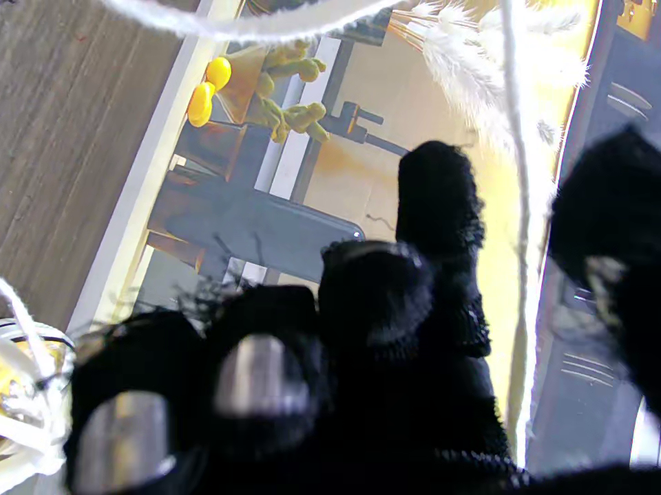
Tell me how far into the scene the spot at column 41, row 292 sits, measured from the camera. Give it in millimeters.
Approx. 308mm
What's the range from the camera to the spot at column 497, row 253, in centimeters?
Approx. 54.6cm
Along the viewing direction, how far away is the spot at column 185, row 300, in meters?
Approx. 0.425m
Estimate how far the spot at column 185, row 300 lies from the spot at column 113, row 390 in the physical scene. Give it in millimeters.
Approx. 383mm
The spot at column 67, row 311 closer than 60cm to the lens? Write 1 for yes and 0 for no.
1
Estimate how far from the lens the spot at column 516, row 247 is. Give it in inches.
Approx. 21.6in
